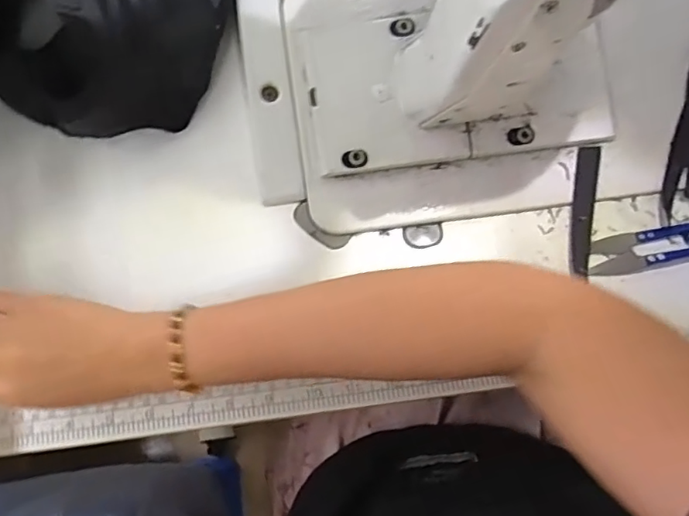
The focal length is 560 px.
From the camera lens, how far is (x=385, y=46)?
400 millimetres

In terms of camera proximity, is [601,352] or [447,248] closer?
[601,352]

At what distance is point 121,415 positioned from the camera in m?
0.35

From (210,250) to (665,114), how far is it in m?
0.32

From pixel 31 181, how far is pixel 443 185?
11.31 inches

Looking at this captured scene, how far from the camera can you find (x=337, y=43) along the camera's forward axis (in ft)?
1.31

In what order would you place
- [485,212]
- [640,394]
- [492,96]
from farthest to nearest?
[485,212]
[492,96]
[640,394]

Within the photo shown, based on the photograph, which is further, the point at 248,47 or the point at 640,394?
the point at 248,47

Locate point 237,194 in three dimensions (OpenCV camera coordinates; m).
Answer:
(-0.076, -0.043, 0.395)

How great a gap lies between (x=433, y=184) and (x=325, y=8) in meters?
0.14

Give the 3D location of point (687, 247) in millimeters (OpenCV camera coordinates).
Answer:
(227, -5, 394)

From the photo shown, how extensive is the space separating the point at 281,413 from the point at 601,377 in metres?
0.19

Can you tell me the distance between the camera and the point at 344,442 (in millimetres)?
529

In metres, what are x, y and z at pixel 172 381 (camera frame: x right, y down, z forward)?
(-0.099, 0.071, 0.312)

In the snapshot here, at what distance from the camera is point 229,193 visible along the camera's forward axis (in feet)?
1.30

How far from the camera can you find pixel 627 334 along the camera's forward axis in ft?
0.83

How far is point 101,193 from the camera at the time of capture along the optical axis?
395 millimetres

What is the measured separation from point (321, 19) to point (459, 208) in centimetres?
16.1

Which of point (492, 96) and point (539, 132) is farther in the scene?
point (539, 132)

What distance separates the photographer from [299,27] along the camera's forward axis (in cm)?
40.5

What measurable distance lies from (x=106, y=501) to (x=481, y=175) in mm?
438

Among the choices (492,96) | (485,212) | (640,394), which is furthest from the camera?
(485,212)

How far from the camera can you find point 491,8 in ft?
0.88
